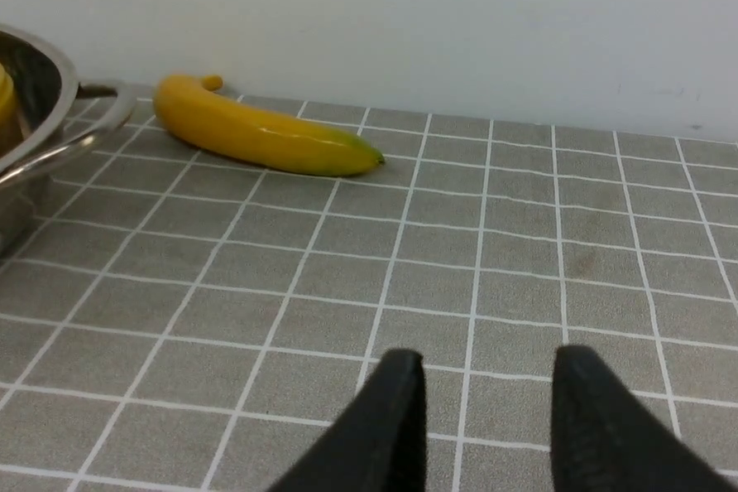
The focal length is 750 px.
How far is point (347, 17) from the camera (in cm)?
56.5
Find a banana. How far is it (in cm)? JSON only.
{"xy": [268, 138], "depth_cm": 48.7}
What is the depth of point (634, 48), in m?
0.564
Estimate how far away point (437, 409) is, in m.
0.334
